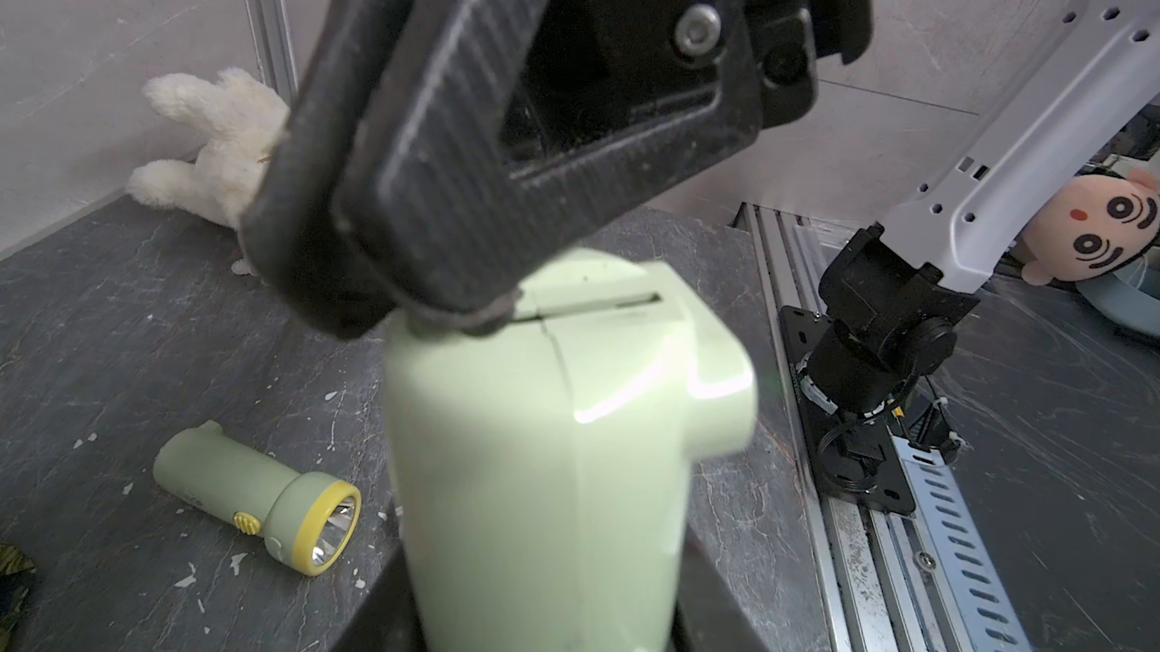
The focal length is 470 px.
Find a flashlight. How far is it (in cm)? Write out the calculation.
Pixel: (298, 510)
Edges: (162, 447), (348, 540)
Size in the image = √((348 - 162)² + (540 - 447)²) = 208 px
True size ≈ 12.6 cm
Depth = focal length · true size / size in the image = 470 · 12.6 / 208 = 28.5 cm
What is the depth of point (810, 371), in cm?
42.0
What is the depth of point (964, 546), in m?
0.347
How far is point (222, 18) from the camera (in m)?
0.625
